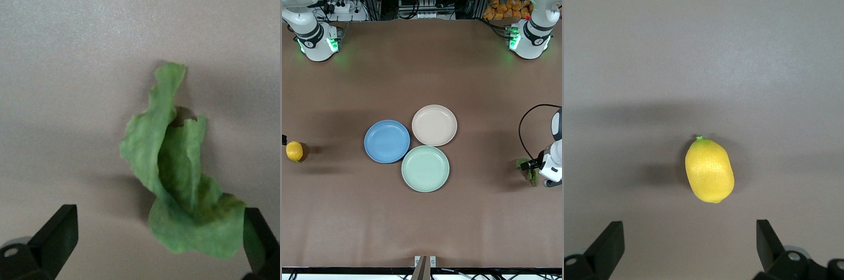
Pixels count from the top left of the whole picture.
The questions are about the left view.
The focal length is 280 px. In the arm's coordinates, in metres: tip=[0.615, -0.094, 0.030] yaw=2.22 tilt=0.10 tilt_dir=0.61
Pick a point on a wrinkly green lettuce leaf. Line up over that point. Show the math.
Wrinkly green lettuce leaf: at (180, 180)
Spot straight below the gripper: (162, 211)
Error right in the picture ≈ 0.012 m
Error up in the picture ≈ 0.021 m
Picture right, in the arm's axes = (cos(yaw), sin(yaw)) = (cos(2.22), sin(2.22)) = (-0.605, 0.797)
Picture up, in the arm's axes = (-sin(yaw), cos(yaw)) = (-0.797, -0.605)
Move = error right * picture right + error up * picture up = 0.012 * (-0.605, 0.797) + 0.021 * (-0.797, -0.605) = (-0.024, -0.003) m
Target = tip + move = (0.615, -0.094) + (-0.024, -0.003) = (0.591, -0.097) m
Length of the move = sqrt((-0.024)^2 + (-0.003)^2) = 0.024 m
Lined up before the move (within 0.02 m)? 0.024 >= 0.02, so no
